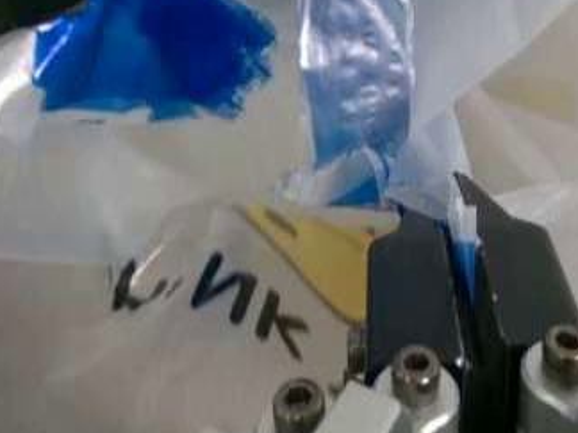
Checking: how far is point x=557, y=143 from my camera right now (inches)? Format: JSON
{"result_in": 10.3}

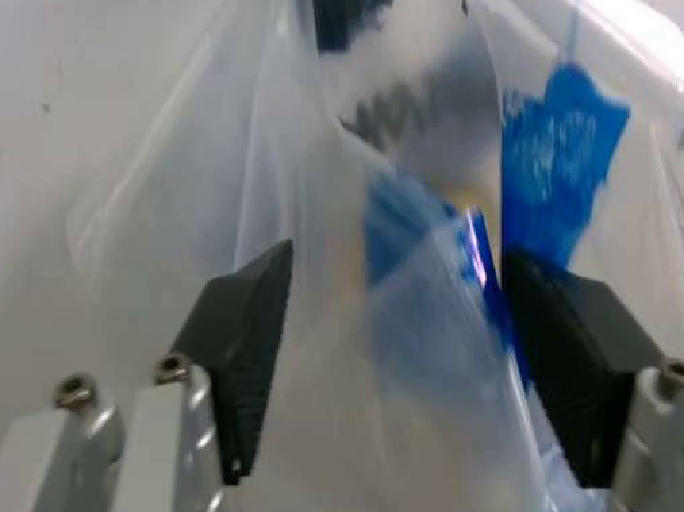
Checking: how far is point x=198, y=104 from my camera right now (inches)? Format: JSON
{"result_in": 7.6}

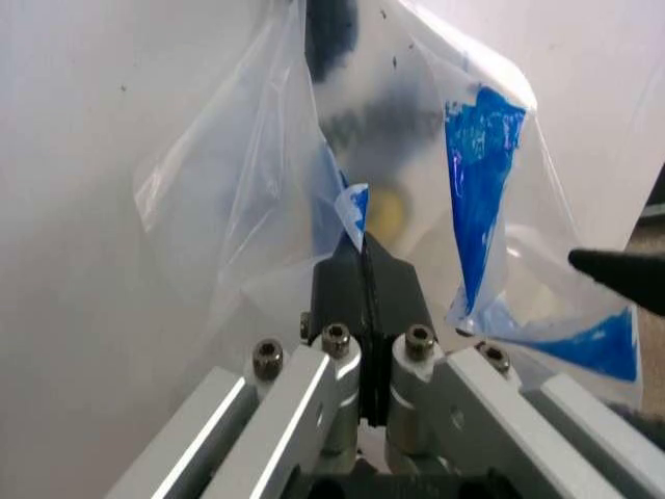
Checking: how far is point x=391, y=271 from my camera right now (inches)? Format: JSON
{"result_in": 4.8}

